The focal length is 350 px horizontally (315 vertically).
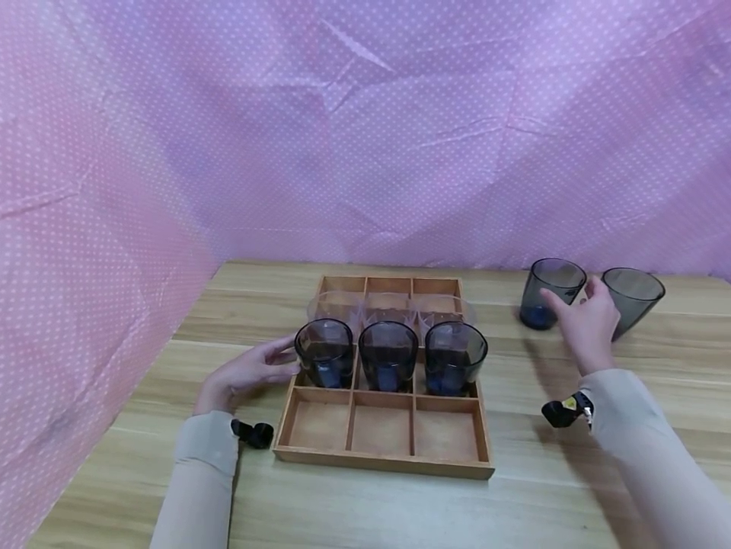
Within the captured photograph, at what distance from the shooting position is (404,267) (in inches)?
29.30

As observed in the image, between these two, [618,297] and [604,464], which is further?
[618,297]

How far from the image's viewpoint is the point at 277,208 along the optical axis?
66.2 centimetres

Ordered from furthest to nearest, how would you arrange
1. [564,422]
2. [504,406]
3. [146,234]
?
1. [146,234]
2. [504,406]
3. [564,422]

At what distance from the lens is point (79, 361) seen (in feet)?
1.388

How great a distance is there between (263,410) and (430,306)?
12.34 inches

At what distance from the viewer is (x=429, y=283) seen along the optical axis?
654 mm

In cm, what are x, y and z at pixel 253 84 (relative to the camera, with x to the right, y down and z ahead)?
(-15.7, -29.5, 49.2)

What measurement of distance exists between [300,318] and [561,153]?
1.609 ft

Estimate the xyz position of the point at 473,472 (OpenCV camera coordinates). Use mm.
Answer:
(122, 249, 403)

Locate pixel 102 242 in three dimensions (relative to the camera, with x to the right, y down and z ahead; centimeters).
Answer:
(-35.2, -4.8, 46.6)

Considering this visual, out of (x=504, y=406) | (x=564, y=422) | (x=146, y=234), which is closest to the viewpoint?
(x=564, y=422)

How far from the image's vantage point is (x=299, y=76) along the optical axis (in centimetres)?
47.9

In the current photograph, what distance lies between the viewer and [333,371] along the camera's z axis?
476 millimetres

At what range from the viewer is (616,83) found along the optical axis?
0.427 metres

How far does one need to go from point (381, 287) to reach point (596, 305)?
33.5cm

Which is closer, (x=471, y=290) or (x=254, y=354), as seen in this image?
(x=254, y=354)

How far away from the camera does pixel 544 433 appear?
1.532 ft

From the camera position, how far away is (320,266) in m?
0.760

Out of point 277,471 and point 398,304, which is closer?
point 277,471

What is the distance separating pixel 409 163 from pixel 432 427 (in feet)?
1.431

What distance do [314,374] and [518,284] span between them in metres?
0.443

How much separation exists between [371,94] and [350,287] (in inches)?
13.93
